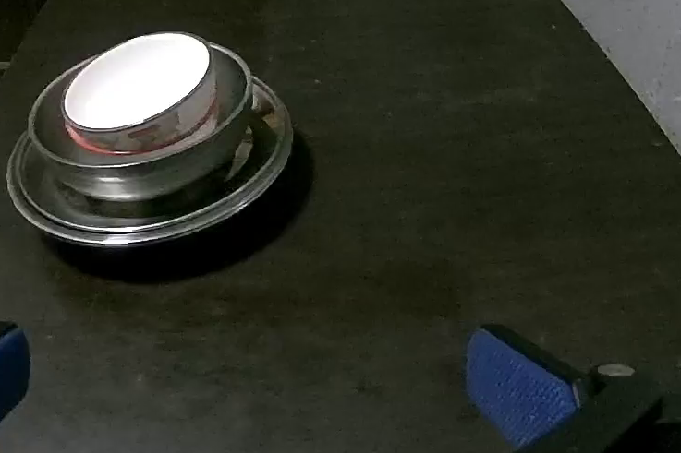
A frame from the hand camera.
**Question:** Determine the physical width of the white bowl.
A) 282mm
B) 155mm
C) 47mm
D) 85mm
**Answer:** D

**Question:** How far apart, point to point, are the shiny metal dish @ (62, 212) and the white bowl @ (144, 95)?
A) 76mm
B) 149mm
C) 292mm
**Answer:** A

